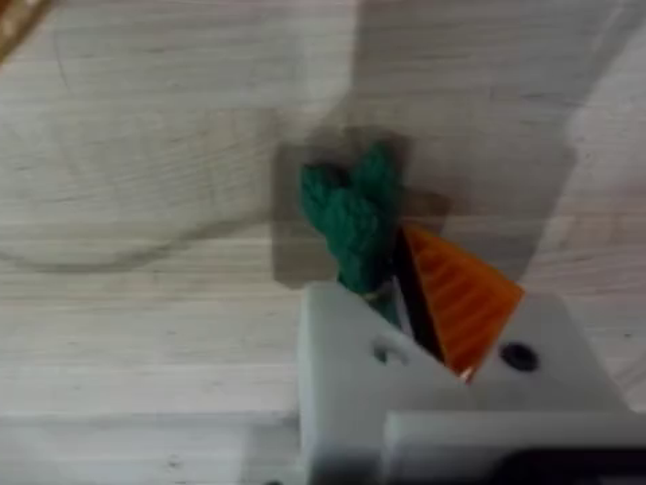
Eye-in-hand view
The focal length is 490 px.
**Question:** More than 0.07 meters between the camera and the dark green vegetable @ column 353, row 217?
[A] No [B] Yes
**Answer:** B

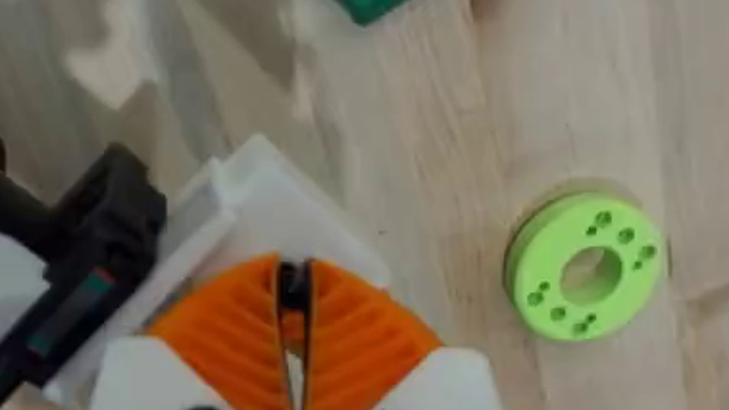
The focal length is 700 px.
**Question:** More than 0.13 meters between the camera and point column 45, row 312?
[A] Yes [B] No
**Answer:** A

